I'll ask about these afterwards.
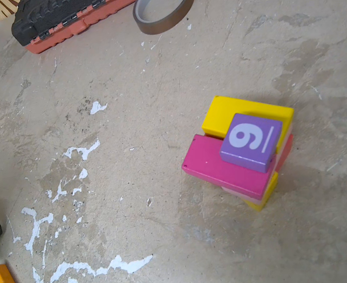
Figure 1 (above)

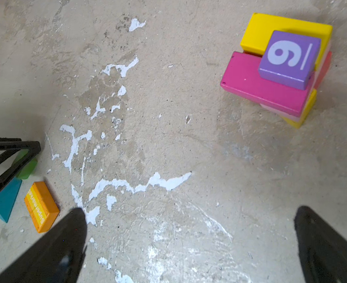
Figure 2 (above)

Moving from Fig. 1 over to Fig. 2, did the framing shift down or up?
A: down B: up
A
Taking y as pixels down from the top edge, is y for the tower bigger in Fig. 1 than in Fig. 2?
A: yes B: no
A
